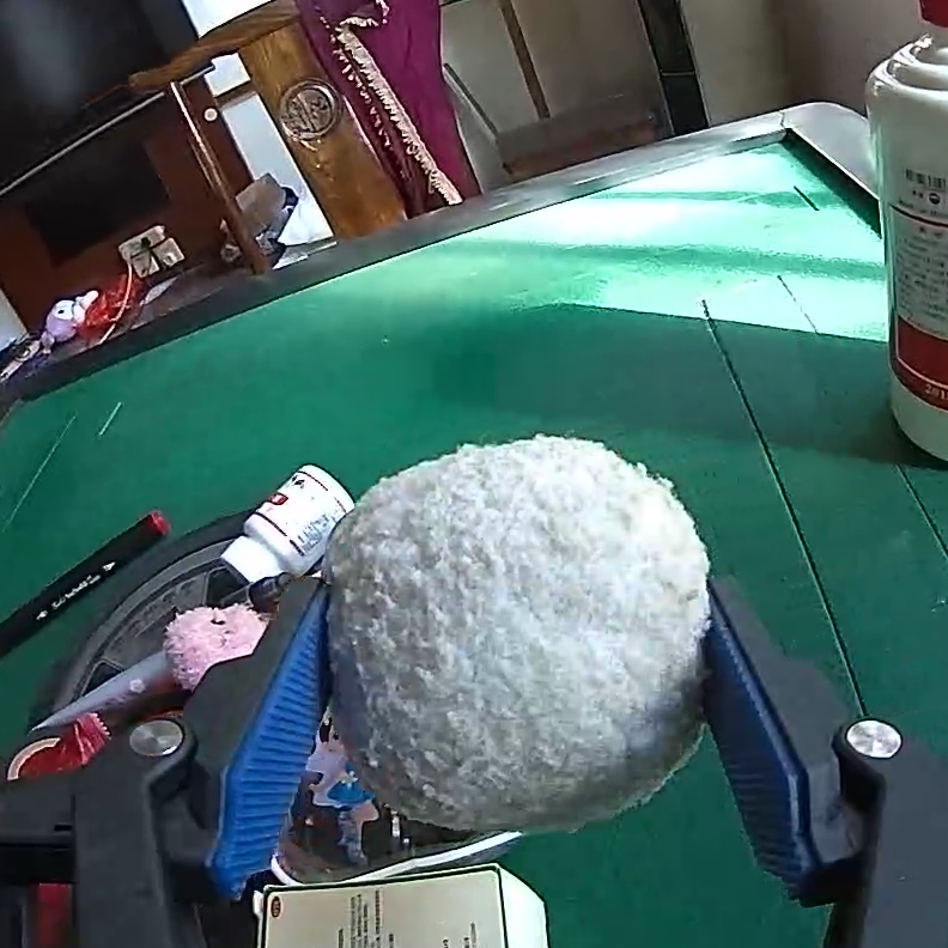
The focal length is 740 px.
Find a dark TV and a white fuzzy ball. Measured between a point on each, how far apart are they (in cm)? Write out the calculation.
Dark TV: at (24, 64), depth ≈ 166.4 cm
White fuzzy ball: at (517, 599), depth ≈ 10.4 cm
Offset in the image plane ≈ 177.3 cm
Depth offset = 166.4 - 10.4 = 156.0 cm
Distance = sqrt(offset in the image plane^2 + depth offset^2) = sqrt(177.3^2 + 156.0^2) = 236.2 cm
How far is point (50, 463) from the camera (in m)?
0.547
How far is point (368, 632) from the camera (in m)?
0.104
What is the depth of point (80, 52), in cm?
168.2
